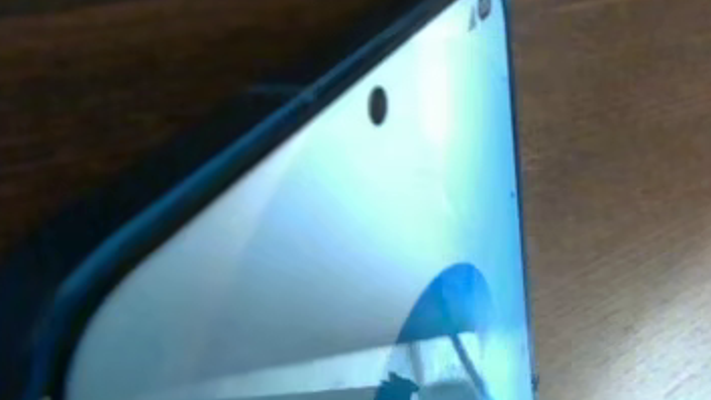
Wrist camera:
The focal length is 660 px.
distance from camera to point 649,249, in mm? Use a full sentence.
From where the picture was taken, point 649,249 is about 145 millimetres away.
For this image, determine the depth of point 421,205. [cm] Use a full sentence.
The estimated depth of point 421,205 from the camera is 8.7 centimetres.
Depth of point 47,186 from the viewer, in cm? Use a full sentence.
The distance from the camera to point 47,186 is 7.0 centimetres.
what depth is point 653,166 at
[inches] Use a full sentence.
Point 653,166 appears at a camera distance of 5.3 inches.
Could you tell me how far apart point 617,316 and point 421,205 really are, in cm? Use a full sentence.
Point 421,205 lies at a distance from point 617,316 of about 8.3 centimetres.
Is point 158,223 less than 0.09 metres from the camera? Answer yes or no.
Yes.
